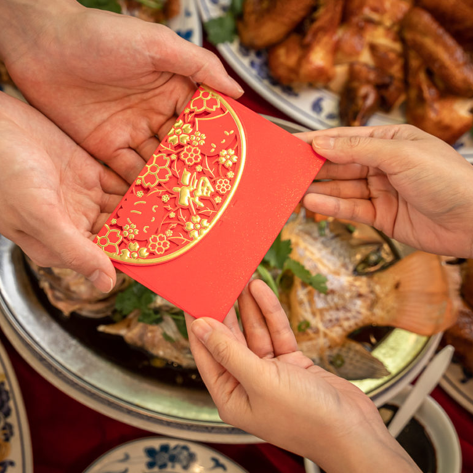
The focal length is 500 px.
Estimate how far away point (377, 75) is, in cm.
58.9
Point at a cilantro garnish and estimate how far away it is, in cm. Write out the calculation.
Location: (286, 266)
Opposite edges: (264, 256), (327, 289)
Span in the image = √((327 - 264)² + (289 - 256)²) = 71 px
True span ≈ 6.5 cm
Distance from the camera = focal length · true span / span in the image = 500 · 6.5 / 71 = 45.8 cm
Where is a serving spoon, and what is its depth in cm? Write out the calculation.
Location: (421, 390)
Opposite edges: (390, 434), (451, 345)
Span in the image = √((451 - 390)² + (434 - 345)²) = 108 px
True span ≈ 10.3 cm
Distance from the camera = focal length · true span / span in the image = 500 · 10.3 / 108 = 47.7 cm
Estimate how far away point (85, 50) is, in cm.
41.2
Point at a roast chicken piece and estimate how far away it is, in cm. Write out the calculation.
Location: (433, 104)
Opposite edges: (406, 61), (459, 137)
Span in the image = √((459 - 406)² + (137 - 61)²) = 93 px
True span ≈ 11.1 cm
Distance from the camera = focal length · true span / span in the image = 500 · 11.1 / 93 = 59.7 cm
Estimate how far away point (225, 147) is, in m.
0.405
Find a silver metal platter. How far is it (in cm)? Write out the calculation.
Location: (127, 382)
Opposite edges: (4, 332), (385, 401)
Span in the image = √((385 - 4)² + (401 - 332)²) = 387 px
True span ≈ 38.0 cm
Distance from the camera = focal length · true span / span in the image = 500 · 38.0 / 387 = 49.1 cm
